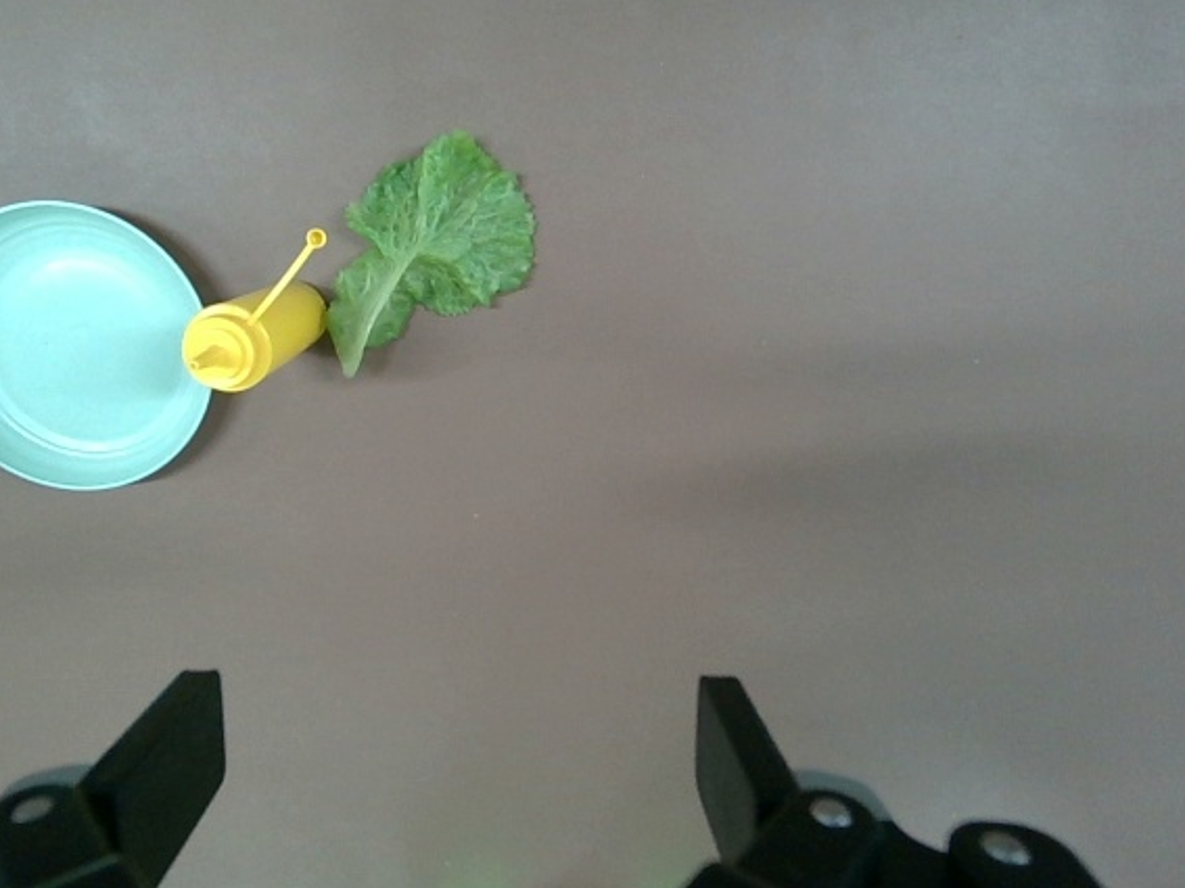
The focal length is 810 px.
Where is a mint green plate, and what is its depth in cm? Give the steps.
Location: (53, 312)
Edges: (44, 202), (77, 488)
Apparent size = sqrt((77 - 44)^2 + (488 - 202)^2) = 288 px
Real size: about 19.7 cm
Distance from the camera = focal length * real size / apparent size = 810 * 19.7 / 288 = 55.4 cm
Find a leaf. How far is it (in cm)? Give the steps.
Location: (444, 218)
Edges: (335, 288), (520, 192)
Apparent size = sqrt((520 - 335)^2 + (288 - 192)^2) = 208 px
Real size: about 14.0 cm
Distance from the camera = focal length * real size / apparent size = 810 * 14.0 / 208 = 54.5 cm
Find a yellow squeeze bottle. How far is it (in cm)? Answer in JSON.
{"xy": [239, 339], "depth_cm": 42.1}
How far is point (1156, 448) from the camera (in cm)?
59.9
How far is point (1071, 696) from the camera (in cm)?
64.8
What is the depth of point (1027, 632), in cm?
63.4
